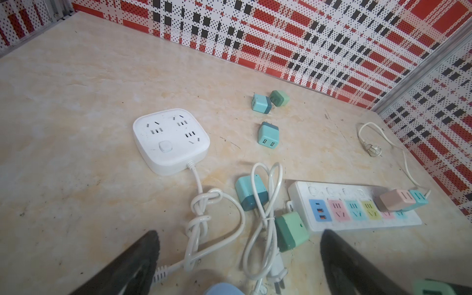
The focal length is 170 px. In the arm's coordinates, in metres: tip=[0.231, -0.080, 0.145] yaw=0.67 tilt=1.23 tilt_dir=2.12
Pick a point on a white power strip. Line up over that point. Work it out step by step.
White power strip: pixel (333, 206)
Where the gripper would land: (197, 277)
Error right in the image ~ 0.212 m
Error up in the image ~ 0.096 m
Image right, in the arm's axes = (cos(yaw), sin(yaw)) = (cos(0.67), sin(0.67)) = (0.784, 0.621)
Image up, in the arm's axes = (-sin(yaw), cos(yaw)) = (-0.621, 0.784)
Move = error right * image right + error up * image up = 0.212 * (0.784, 0.621) + 0.096 * (-0.621, 0.784) = (0.107, 0.207) m
Goal = tip + move = (0.231, -0.080) + (0.107, 0.207) = (0.338, 0.127) m
Length of the move = sqrt(0.107**2 + 0.207**2) = 0.233 m
Lined up to begin with (within 0.02 m)? 0.233 >= 0.02, so no
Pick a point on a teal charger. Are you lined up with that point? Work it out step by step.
Teal charger: pixel (246, 197)
Where the gripper would land: (197, 277)
Error right in the image ~ 0.053 m
Error up in the image ~ 0.088 m
Image right, in the arm's axes = (cos(yaw), sin(yaw)) = (cos(0.67), sin(0.67)) = (0.784, 0.621)
Image up, in the arm's axes = (-sin(yaw), cos(yaw)) = (-0.621, 0.784)
Move = error right * image right + error up * image up = 0.053 * (0.784, 0.621) + 0.088 * (-0.621, 0.784) = (-0.013, 0.102) m
Goal = tip + move = (0.231, -0.080) + (-0.013, 0.102) = (0.218, 0.022) m
Length of the move = sqrt((-0.013)**2 + 0.102**2) = 0.103 m
Lined up (within 0.02 m)? 0.103 >= 0.02, so no
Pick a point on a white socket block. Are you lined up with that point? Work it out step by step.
White socket block: pixel (171, 137)
Where the gripper would land: (197, 277)
Error right in the image ~ -0.072 m
Error up in the image ~ 0.154 m
Image right, in the arm's axes = (cos(yaw), sin(yaw)) = (cos(0.67), sin(0.67)) = (0.784, 0.621)
Image up, in the arm's axes = (-sin(yaw), cos(yaw)) = (-0.621, 0.784)
Move = error right * image right + error up * image up = -0.072 * (0.784, 0.621) + 0.154 * (-0.621, 0.784) = (-0.152, 0.076) m
Goal = tip + move = (0.231, -0.080) + (-0.152, 0.076) = (0.079, -0.004) m
Length of the move = sqrt((-0.152)**2 + 0.076**2) = 0.170 m
Lined up (within 0.02 m)? 0.170 >= 0.02, so no
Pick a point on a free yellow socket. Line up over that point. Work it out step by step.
Free yellow socket: pixel (374, 215)
Where the gripper would land: (197, 277)
Error right in the image ~ 0.308 m
Error up in the image ~ 0.093 m
Image right, in the arm's axes = (cos(yaw), sin(yaw)) = (cos(0.67), sin(0.67)) = (0.784, 0.621)
Image up, in the arm's axes = (-sin(yaw), cos(yaw)) = (-0.621, 0.784)
Move = error right * image right + error up * image up = 0.308 * (0.784, 0.621) + 0.093 * (-0.621, 0.784) = (0.184, 0.264) m
Goal = tip + move = (0.231, -0.080) + (0.184, 0.264) = (0.415, 0.184) m
Length of the move = sqrt(0.184**2 + 0.264**2) = 0.322 m
Lined up to begin with (within 0.02 m)? 0.322 >= 0.02, so no
